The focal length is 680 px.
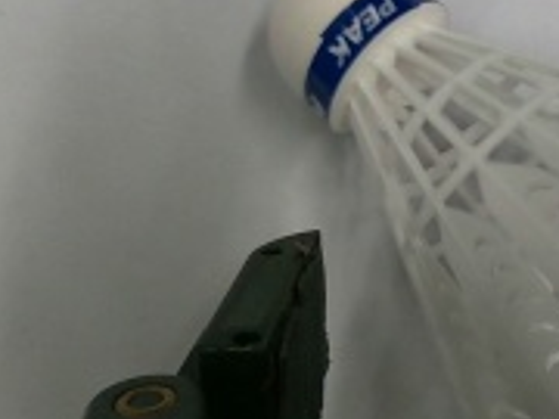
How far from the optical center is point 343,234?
12.9cm

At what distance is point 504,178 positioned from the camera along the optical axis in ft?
0.24

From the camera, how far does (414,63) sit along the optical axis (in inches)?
3.73

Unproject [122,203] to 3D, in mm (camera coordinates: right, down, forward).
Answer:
(-29, -1, 134)

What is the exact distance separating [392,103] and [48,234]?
76 mm

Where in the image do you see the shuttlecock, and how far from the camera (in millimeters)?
[479,187], 75 millimeters

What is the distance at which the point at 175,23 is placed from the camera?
0.429ft

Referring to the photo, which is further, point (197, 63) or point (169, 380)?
point (197, 63)

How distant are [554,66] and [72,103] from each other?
0.09 meters

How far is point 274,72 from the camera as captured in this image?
12.9cm

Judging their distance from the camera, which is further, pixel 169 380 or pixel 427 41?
pixel 427 41

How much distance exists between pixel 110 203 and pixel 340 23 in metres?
0.06

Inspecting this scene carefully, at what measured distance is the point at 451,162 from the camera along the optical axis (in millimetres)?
78

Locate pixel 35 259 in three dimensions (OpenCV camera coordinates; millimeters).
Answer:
(-45, 10, 136)

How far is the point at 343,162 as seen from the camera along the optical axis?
128mm

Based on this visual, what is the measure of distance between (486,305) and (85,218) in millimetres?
88

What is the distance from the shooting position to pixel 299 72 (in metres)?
0.11

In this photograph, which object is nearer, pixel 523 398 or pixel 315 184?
pixel 523 398
